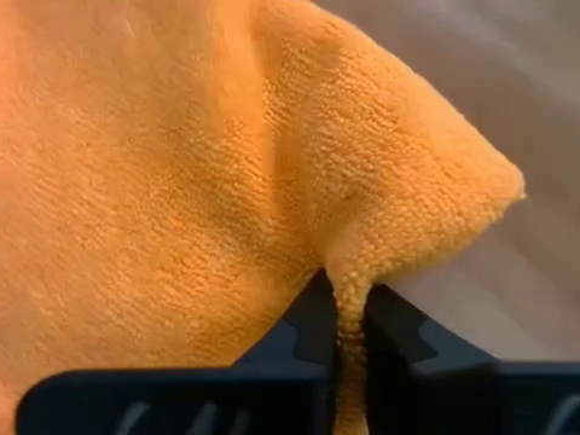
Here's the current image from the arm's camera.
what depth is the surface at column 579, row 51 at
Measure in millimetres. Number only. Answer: 119
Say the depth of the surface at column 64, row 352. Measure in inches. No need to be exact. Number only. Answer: 5
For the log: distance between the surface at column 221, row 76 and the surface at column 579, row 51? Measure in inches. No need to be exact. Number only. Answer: 4
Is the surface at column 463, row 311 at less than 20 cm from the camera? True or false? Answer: true
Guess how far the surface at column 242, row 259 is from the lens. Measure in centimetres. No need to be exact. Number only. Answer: 12
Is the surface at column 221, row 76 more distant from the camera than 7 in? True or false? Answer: false
